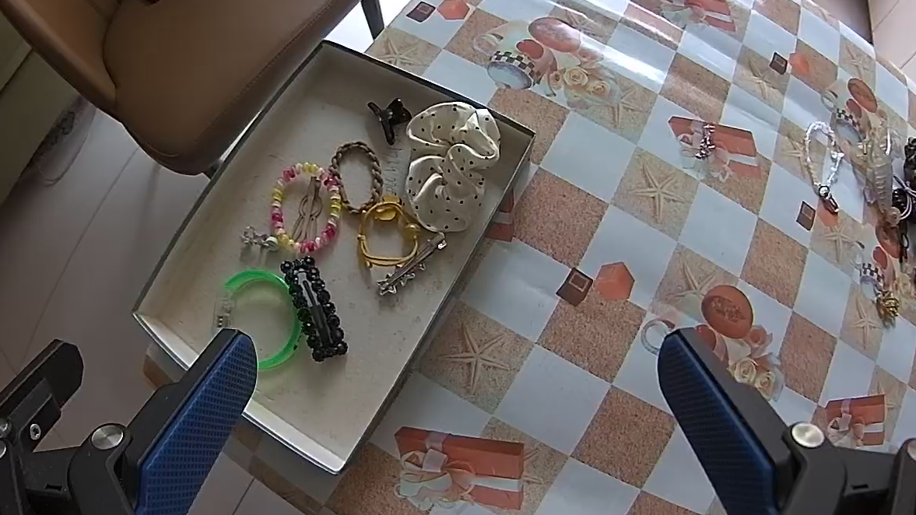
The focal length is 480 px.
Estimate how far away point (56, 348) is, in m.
0.108
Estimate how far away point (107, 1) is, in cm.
65.3
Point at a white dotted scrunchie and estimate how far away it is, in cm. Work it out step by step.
Pixel: (453, 139)
Edges: (450, 231), (454, 102)
Size in pixels = sqrt((454 - 450)**2 + (231 - 102)**2) = 129 px
True size ~ 9.8 cm
Distance = focal length * true size / size in pixels = 480 * 9.8 / 129 = 36.5 cm
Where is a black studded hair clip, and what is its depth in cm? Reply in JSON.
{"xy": [310, 297], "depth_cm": 33.8}
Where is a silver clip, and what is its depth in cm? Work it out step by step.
Pixel: (405, 272)
Edges: (379, 295), (445, 237)
Size in pixels = sqrt((445 - 379)**2 + (295 - 237)**2) = 88 px
True size ~ 6.6 cm
Distance = focal length * true size / size in pixels = 480 * 6.6 / 88 = 36.0 cm
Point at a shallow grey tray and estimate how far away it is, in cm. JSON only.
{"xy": [319, 409], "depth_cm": 32.1}
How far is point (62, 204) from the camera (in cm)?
101.0
